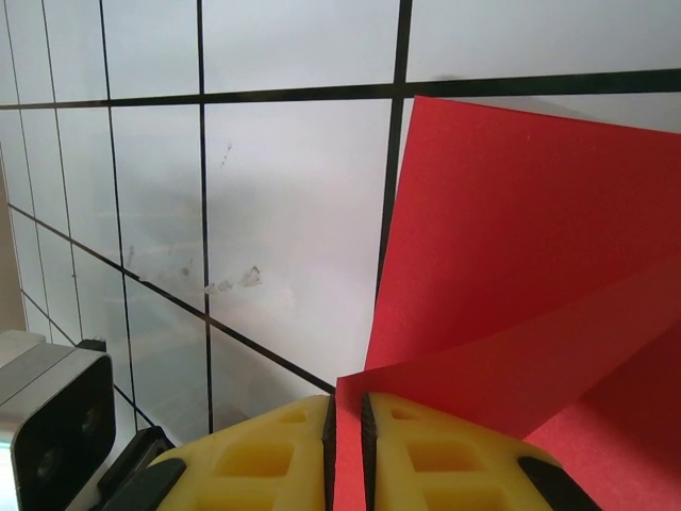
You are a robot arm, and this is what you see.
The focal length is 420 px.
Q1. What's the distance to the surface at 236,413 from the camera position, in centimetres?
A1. 19.9 cm

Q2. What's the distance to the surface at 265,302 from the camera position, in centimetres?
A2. 16.9 cm

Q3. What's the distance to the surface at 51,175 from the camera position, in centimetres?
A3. 33.9 cm

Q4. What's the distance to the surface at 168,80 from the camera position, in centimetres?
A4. 19.2 cm

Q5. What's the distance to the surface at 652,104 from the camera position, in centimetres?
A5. 7.8 cm

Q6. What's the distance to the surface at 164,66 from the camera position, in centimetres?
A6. 19.3 cm

